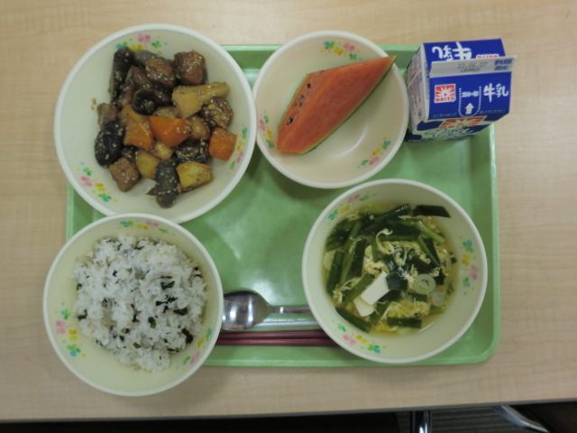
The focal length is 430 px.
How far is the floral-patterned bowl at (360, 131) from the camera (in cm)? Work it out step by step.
Endpoints: (330, 31), (330, 189)
Actual span ≈ 13.1 cm
Apparent span = 189 − 31 = 158 px
Distance = focal length × actual span ÷ apparent span = 430 × 13.1 ÷ 158 = 35.7 cm
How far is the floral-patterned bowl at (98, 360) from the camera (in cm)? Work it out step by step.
Endpoints: (131, 213), (131, 396)
Actual span ≈ 14.6 cm
Apparent span = 396 − 213 = 183 px
Distance = focal length × actual span ÷ apparent span = 430 × 14.6 ÷ 183 = 34.3 cm
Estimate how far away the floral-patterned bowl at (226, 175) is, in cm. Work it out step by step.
Endpoints: (53, 123), (255, 123)
Actual span ≈ 16.6 cm
Apparent span = 255 − 53 = 202 px
Distance = focal length × actual span ÷ apparent span = 430 × 16.6 ÷ 202 = 35.3 cm
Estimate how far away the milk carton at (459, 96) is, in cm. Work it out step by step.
Endpoints: (406, 89), (511, 89)
Actual span ≈ 8.2 cm
Apparent span = 511 − 406 = 105 px
Distance = focal length × actual span ÷ apparent span = 430 × 8.2 ÷ 105 = 33.6 cm
